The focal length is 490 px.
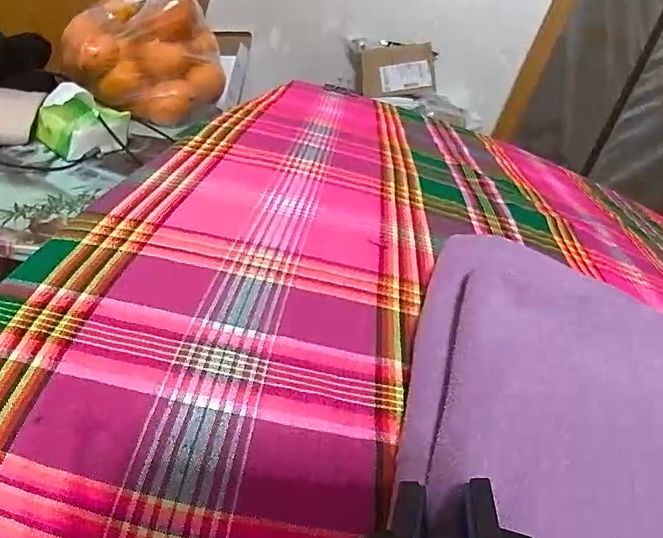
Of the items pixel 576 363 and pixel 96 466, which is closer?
pixel 96 466

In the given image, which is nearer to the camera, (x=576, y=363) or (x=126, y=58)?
(x=576, y=363)

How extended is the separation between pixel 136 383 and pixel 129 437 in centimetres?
2.2

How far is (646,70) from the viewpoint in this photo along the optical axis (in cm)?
144.1

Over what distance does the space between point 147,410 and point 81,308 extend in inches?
2.28

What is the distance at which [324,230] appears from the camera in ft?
0.87

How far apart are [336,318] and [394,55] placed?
47.64 inches

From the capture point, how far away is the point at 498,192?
0.41 metres

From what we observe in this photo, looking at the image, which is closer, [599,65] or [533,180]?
[533,180]

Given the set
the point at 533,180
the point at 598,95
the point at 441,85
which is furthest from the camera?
the point at 598,95

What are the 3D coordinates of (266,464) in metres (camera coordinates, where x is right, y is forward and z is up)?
(-0.020, 0.133, -0.055)

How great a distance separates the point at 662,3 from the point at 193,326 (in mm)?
1923

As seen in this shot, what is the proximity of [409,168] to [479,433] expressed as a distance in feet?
1.01

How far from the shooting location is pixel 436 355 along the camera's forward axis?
0.17 meters

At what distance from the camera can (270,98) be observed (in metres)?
0.51

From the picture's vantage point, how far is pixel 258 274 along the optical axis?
0.22 metres

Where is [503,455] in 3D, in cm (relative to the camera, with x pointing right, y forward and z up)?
(4.5, 11.8, -4.9)

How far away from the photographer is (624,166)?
163.1cm

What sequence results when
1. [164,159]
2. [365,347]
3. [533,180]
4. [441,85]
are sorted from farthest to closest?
[441,85] → [533,180] → [164,159] → [365,347]

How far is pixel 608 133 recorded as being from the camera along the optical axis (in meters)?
1.58

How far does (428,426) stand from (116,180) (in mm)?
536

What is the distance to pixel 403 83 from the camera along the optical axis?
1.23 meters

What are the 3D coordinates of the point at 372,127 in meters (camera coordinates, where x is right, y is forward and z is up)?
(0.037, 0.501, 0.148)
